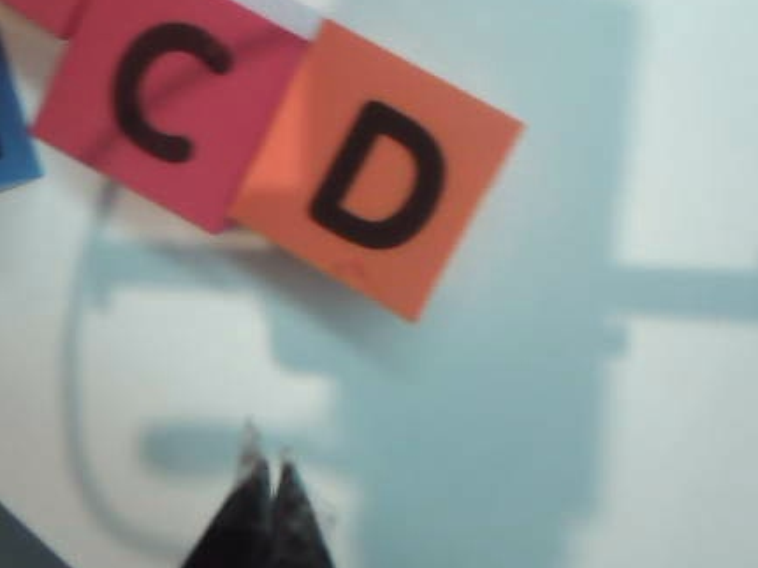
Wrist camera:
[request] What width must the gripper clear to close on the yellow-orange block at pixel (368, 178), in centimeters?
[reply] About 4.9 cm.
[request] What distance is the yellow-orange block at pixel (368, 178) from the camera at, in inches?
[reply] Estimated at 7.0 in.
